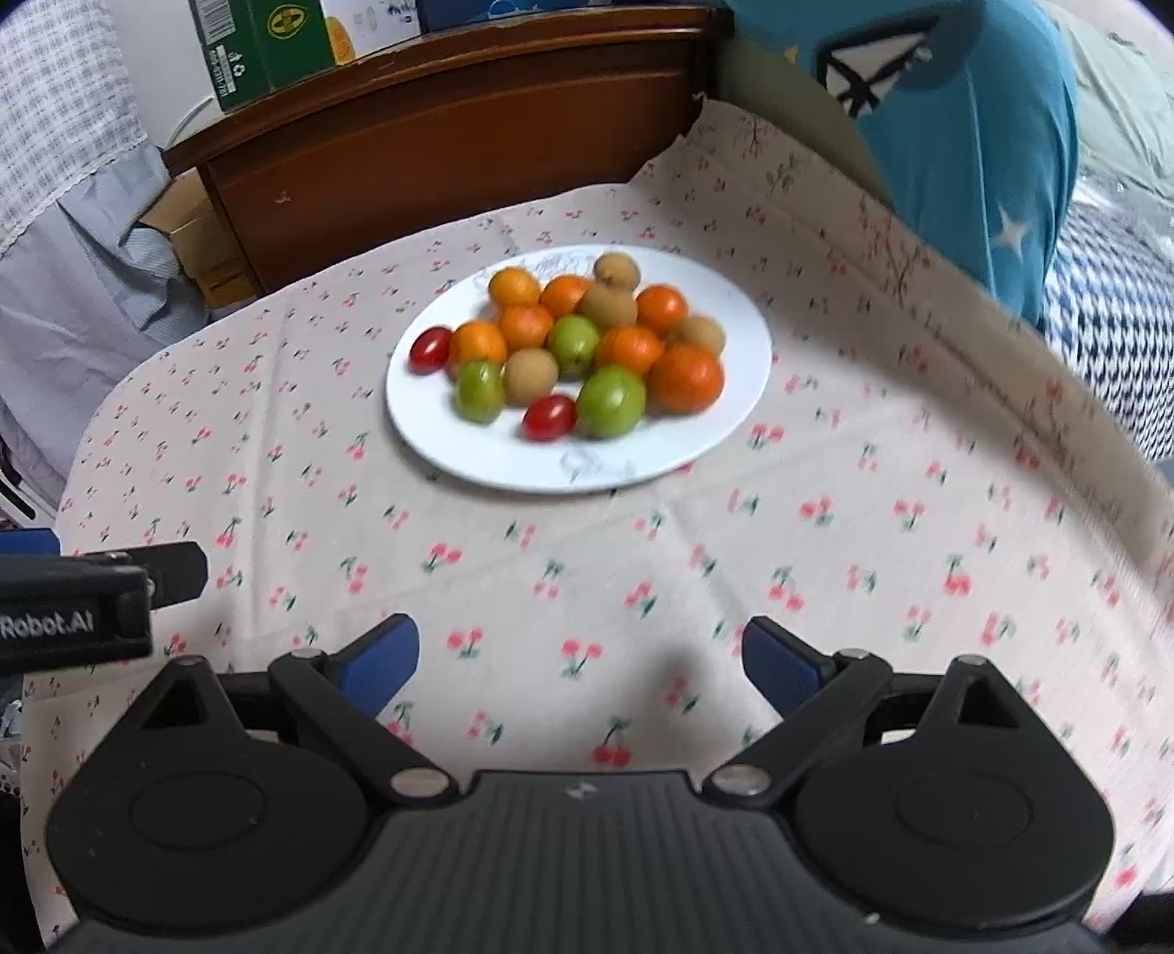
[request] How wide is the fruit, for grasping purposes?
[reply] Best guess: 26 mm.
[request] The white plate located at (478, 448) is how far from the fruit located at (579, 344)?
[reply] 72 mm or so.
